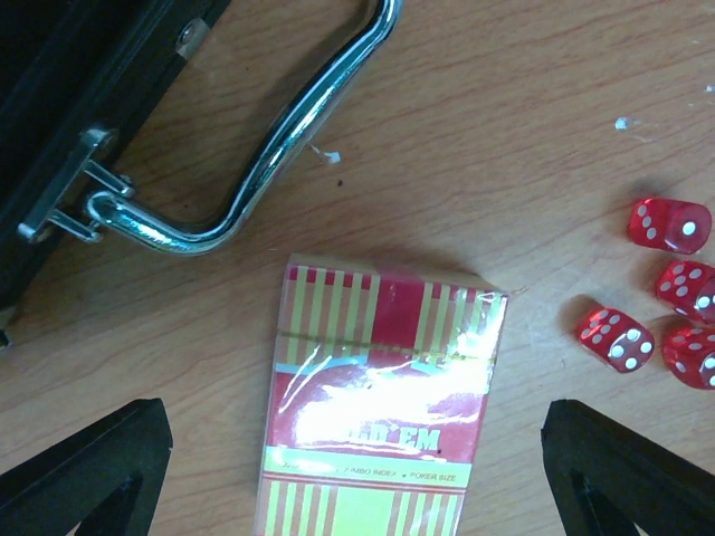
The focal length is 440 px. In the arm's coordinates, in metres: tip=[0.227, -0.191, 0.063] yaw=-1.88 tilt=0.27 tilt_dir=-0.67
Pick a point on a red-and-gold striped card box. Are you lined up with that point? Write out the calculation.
Red-and-gold striped card box: pixel (385, 351)
Spot straight below the gripper: (345, 370)
Error right in the picture ≈ 0.011 m
Error up in the picture ≈ 0.006 m
Picture right, in the arm's axes = (cos(yaw), sin(yaw)) = (cos(-1.88), sin(-1.88)) = (-0.304, -0.953)
Picture up, in the arm's axes = (-sin(yaw), cos(yaw)) = (0.953, -0.304)
Move = error right * picture right + error up * picture up = 0.011 * (-0.304, -0.953) + 0.006 * (0.953, -0.304) = (0.002, -0.012) m
Target = tip + move = (0.227, -0.191) + (0.002, -0.012) = (0.229, -0.203) m
Distance to move = sqrt(0.002^2 + (-0.012)^2) = 0.012 m
Lined up (within 0.02 m)? 0.012 < 0.02, so yes
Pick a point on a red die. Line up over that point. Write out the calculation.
Red die: pixel (664, 223)
Spot straight below the gripper: (345, 370)
Error right in the picture ≈ 0.099 m
Error up in the picture ≈ 0.041 m
Picture right, in the arm's axes = (cos(yaw), sin(yaw)) = (cos(-1.88), sin(-1.88)) = (-0.304, -0.953)
Picture up, in the arm's axes = (-sin(yaw), cos(yaw)) = (0.953, -0.304)
Move = error right * picture right + error up * picture up = 0.099 * (-0.304, -0.953) + 0.041 * (0.953, -0.304) = (0.009, -0.107) m
Target = tip + move = (0.227, -0.191) + (0.009, -0.107) = (0.236, -0.298) m
Distance to move = sqrt(0.009^2 + (-0.107)^2) = 0.107 m
Lined up before the move (within 0.02 m)? 0.107 >= 0.02, so no
